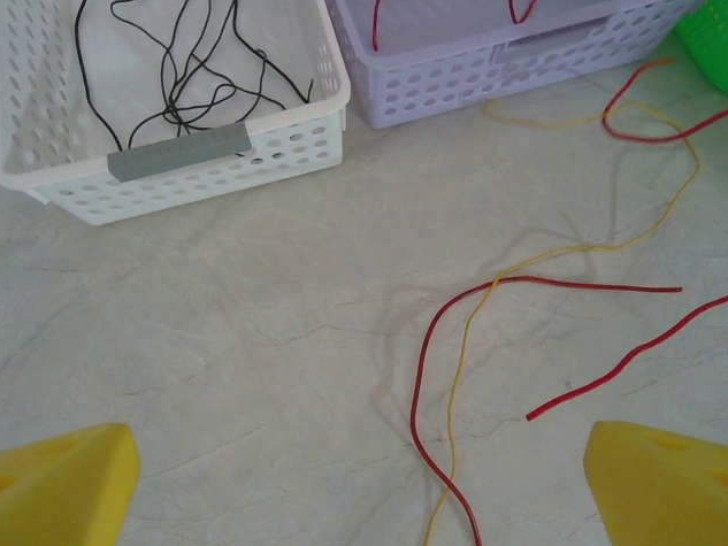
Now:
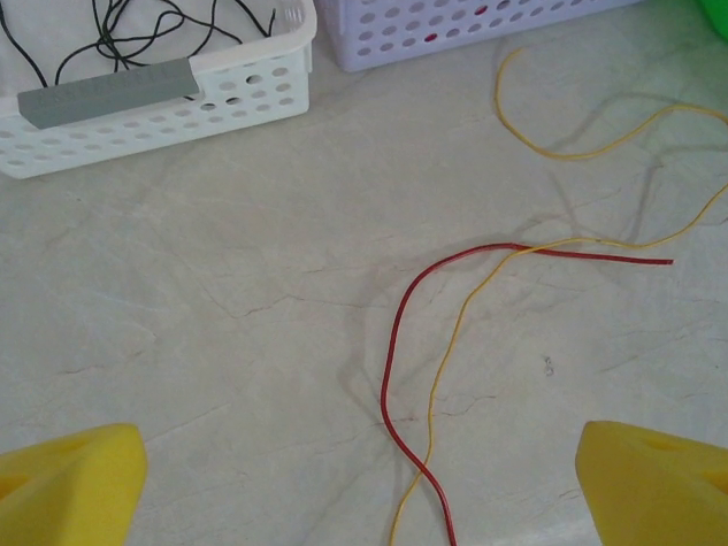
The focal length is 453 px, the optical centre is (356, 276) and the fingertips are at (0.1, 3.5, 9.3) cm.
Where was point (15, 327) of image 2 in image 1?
[85, 353]
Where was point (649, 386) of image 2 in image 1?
[670, 411]
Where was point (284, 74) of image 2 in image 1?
[322, 132]
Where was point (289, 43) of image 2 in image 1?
[327, 107]
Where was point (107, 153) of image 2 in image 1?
[169, 202]
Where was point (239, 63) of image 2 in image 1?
[285, 125]
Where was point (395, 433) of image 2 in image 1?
[425, 453]
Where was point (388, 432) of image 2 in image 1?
[418, 452]
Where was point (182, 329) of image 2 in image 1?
[229, 356]
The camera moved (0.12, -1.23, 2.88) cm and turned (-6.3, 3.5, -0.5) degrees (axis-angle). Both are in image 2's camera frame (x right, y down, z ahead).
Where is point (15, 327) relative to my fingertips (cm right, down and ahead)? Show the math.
Match in image 1: (85, 353)
Lens distortion: small
Without the rotation = (85, 353) rotated by (6.3, -3.5, 0.5) degrees = (49, 302)
Parallax in x = 49 - 15 = 34 px
Pixels from centre = 49 - 356 = -307 px
Depth = (focal length * move right - pixels from centre * move ahead) / parallax = (453 * 0.12 - (-307) * 2.88) / 34 = (54.36 - (-884.16)) / 34 = 938.52 / 34 = 27.6 cm
Right of the camera ≈ -21.1 cm
Down from the camera ≈ 3.1 cm
Offset = (right, down, depth) - fingertips = (-21.1, 3.1, 27.6) - (0.1, 3.5, 9.3) = (-21.2, -0.4, 18.3) cm
Would the fingertips close on that exact spot? no
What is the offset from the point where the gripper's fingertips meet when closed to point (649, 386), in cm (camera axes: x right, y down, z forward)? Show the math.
Match in image 1: (670, 411)
Lens distortion: small
Without the rotation = (670, 411) rotated by (6.3, -3.5, 0.5) degrees = (622, 357)
Parallax in y = 357 - 386 = -29 px
Pixels from centre = 357 - 276 = 81 px
Depth = (focal length * move down - pixels from centre * move ahead) / parallax = (453 * (-1.23) - 81 * 2.88) / (-29) = (-557.19 - 233.28) / (-29) = -790.47 / (-29) = 27.3 cm
Right of the camera ≈ 17.9 cm
Down from the camera ≈ 6.7 cm
Offset = (right, down, depth) - fingertips = (17.9, 6.7, 27.3) - (0.1, 3.5, 9.3) = (17.8, 3.2, 18.0) cm
Would the fingertips close on that exact spot? no
